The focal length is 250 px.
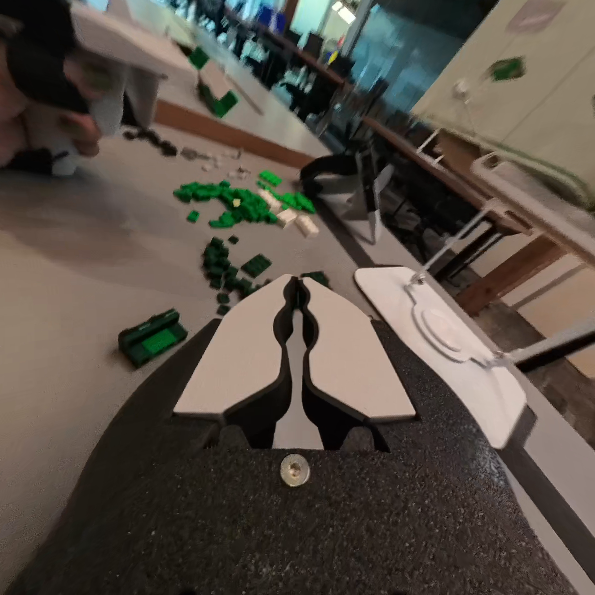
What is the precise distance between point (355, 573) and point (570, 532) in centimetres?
31.1

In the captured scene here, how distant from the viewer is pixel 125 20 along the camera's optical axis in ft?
0.417

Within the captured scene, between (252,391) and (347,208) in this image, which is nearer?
(252,391)

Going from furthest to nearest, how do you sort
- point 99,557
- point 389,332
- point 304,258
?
point 304,258, point 389,332, point 99,557

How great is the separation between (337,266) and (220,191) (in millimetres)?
167

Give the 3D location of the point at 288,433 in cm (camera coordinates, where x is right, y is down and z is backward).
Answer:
(-0.6, 8.3, -15.3)

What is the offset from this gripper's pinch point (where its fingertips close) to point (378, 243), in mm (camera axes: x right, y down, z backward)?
(139, -83, -286)

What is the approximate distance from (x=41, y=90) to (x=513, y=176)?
328 mm

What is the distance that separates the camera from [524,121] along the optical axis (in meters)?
0.207

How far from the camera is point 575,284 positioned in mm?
2565

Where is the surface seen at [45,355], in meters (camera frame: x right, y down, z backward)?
(-0.125, 0.029, -0.123)

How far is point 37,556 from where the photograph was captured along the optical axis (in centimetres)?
8.6

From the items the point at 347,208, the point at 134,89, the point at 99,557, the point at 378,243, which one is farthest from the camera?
the point at 347,208

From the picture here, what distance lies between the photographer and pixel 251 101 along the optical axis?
0.571 meters

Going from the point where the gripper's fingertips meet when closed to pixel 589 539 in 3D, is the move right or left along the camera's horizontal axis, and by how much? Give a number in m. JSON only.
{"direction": "right", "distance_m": 0.244}

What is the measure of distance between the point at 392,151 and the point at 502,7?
1.742m

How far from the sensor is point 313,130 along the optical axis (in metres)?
4.001

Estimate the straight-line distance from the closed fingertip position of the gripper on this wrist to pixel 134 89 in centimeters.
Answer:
18.6

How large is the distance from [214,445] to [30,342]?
0.131 m

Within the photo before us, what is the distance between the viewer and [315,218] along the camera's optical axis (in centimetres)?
37.9

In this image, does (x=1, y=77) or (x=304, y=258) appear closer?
(x=1, y=77)

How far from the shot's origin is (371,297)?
11.61 inches

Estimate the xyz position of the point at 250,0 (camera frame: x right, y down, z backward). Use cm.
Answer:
(-86.0, -547.3, -460.5)

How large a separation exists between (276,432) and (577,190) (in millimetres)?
278

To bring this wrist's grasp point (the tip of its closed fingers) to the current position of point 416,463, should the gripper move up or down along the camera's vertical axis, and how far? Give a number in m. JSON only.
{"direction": "down", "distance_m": 0.046}

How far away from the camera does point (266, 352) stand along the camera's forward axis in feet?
0.265
